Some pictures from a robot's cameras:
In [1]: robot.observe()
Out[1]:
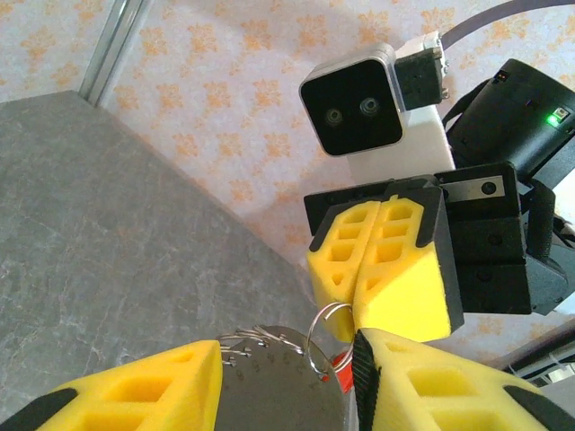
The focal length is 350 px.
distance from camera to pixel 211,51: 0.61 m
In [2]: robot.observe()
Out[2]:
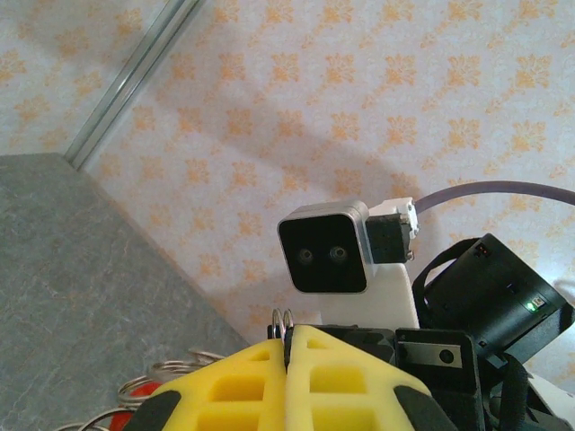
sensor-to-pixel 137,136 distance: 0.68 m
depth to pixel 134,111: 0.67 m
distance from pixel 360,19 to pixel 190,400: 0.62 m
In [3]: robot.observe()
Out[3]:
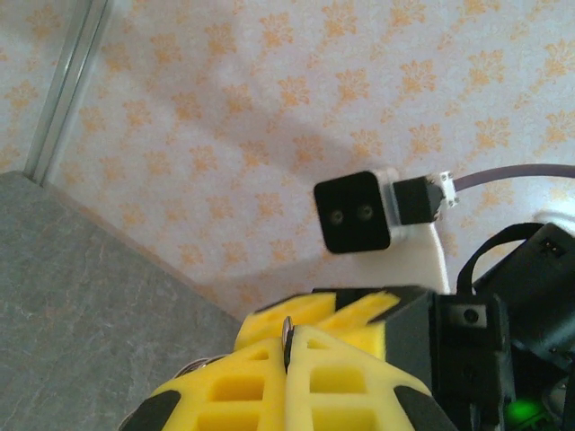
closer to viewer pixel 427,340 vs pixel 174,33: pixel 427,340
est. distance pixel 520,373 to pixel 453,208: 0.40 m
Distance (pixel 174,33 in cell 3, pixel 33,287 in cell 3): 0.44 m
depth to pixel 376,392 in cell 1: 0.07 m
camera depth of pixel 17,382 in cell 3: 0.40 m
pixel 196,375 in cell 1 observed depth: 0.07 m
